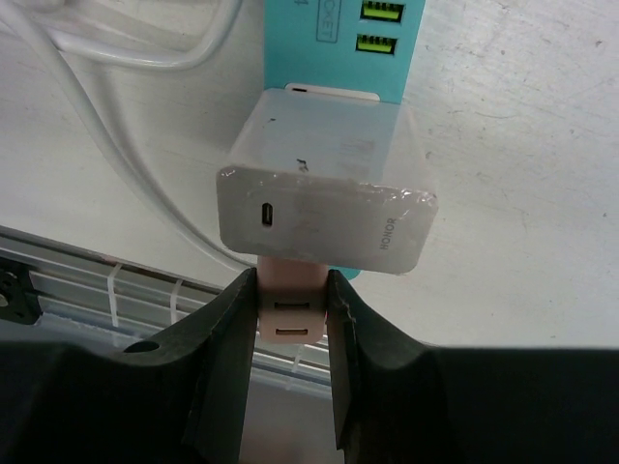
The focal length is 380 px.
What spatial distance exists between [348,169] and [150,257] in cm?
19.2

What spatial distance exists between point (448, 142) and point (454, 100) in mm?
20

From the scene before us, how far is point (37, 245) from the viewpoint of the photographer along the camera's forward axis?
0.835ft

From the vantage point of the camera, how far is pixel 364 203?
93 mm

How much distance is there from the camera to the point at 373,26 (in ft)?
0.382

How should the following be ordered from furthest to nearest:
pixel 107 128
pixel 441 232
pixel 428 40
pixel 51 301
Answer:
pixel 51 301, pixel 441 232, pixel 107 128, pixel 428 40

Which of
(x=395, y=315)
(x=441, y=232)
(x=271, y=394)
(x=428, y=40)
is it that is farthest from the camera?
(x=271, y=394)

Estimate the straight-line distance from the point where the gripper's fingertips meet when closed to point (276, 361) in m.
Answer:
0.191

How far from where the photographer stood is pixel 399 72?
0.124 meters

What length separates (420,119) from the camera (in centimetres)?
16.5

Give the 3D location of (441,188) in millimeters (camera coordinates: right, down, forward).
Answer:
(65, -25, 187)

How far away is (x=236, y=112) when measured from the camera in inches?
6.78

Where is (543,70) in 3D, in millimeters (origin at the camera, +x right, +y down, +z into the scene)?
(91, -66, 147)

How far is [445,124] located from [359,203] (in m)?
0.096

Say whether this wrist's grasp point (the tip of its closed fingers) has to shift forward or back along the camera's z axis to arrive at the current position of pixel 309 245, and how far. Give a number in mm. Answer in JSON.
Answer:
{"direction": "back", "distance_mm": 46}

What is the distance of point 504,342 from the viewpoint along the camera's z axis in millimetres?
263

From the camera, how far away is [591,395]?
0.107 ft

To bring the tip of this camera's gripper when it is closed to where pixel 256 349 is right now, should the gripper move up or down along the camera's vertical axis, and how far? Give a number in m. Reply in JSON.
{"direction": "down", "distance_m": 0.075}

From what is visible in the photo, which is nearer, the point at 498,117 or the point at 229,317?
the point at 229,317

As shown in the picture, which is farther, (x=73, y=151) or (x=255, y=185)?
(x=73, y=151)

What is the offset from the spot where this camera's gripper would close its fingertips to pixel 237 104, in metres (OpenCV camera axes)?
(-0.026, -0.076, 0.020)

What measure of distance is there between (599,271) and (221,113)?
220 mm

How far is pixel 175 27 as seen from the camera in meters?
0.151

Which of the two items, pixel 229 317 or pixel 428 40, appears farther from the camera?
pixel 428 40

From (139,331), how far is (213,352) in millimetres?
271

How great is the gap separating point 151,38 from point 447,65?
0.121 meters

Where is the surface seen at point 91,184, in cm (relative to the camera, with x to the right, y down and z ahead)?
(-12.2, -3.0, 21.0)
